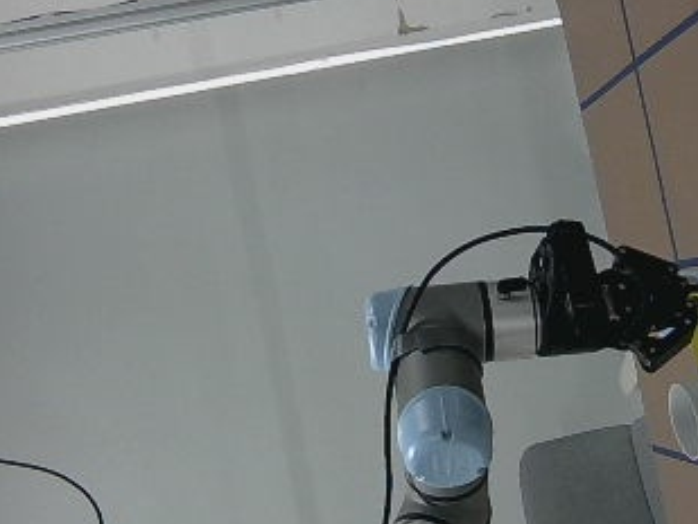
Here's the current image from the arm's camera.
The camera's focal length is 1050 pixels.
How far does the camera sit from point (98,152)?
268 cm.
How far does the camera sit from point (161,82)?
270 cm.
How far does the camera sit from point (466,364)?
87 cm.
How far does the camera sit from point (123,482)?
262 cm.
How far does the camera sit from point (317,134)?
270 cm.
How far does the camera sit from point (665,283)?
94 cm.
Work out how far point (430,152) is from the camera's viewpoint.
271 cm.
